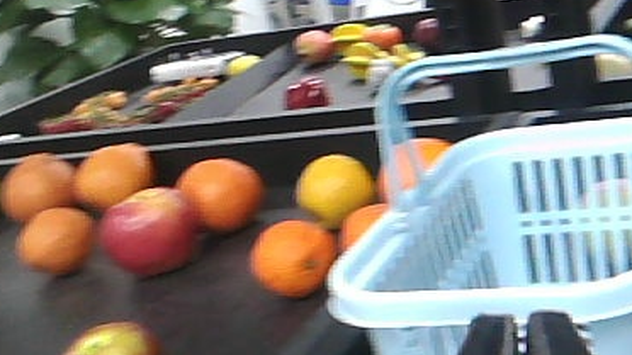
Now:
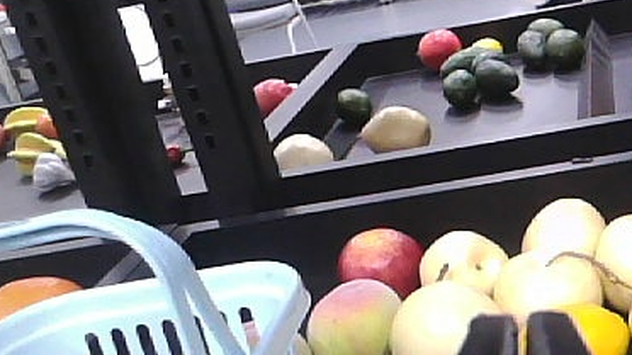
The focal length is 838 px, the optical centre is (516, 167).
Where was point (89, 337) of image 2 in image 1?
[516, 164]
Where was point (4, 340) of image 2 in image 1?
[464, 157]
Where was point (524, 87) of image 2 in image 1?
out of view
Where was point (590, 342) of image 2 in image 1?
out of view
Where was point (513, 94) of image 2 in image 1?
out of view
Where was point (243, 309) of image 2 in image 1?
out of view
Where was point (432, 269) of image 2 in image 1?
out of view
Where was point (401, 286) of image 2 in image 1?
out of view
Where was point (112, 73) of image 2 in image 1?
out of view
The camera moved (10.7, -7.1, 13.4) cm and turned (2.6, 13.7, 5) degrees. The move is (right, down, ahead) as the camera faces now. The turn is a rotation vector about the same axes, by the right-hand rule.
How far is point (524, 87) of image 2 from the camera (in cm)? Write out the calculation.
Match in image 1: out of view, so can't triangulate
Depth ≈ 135.6 cm
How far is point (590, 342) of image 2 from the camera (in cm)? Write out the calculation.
Match in image 1: out of view, so can't triangulate
Depth ≈ 56.6 cm
